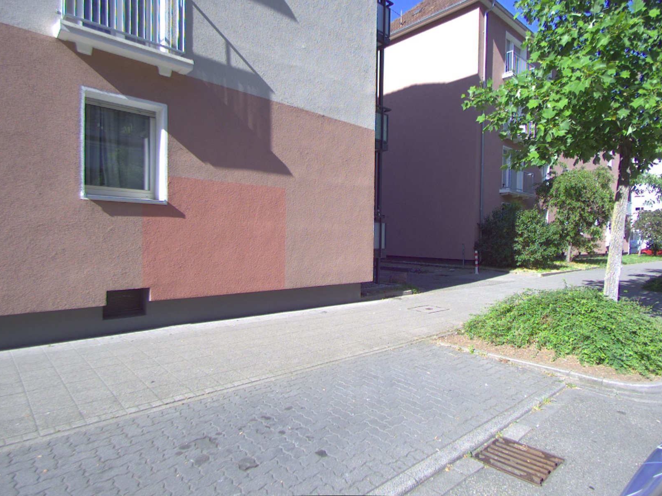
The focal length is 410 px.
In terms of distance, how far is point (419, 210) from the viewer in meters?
21.2

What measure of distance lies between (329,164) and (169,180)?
321cm

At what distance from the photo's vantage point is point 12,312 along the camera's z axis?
4.99 m

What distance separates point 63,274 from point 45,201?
91 cm

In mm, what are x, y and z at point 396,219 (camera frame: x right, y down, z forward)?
(3594, -1497, 22341)

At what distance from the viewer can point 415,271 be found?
16.7m

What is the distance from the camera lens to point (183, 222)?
6326 mm

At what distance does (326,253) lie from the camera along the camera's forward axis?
27.0 ft

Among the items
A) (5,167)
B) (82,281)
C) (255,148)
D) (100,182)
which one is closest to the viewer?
(5,167)

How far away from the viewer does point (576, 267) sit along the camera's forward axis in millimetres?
18462

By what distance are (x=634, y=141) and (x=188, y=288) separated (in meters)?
7.01

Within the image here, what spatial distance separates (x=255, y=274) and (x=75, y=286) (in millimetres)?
2675

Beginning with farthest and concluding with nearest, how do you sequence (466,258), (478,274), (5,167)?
(466,258) > (478,274) > (5,167)

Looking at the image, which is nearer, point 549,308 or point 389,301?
point 549,308

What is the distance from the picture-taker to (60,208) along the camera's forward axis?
5.29 meters

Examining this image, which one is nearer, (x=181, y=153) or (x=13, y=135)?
(x=13, y=135)

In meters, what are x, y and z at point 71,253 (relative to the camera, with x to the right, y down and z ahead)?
(-3.33, 0.07, 5.37)

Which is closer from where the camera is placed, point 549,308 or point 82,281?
point 82,281

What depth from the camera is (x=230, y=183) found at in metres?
6.81

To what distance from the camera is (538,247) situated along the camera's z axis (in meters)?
17.1

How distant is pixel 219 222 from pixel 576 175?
19.2m

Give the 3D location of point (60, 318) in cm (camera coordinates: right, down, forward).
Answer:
(-352, 89, 546)

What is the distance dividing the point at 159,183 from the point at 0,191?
1.91m
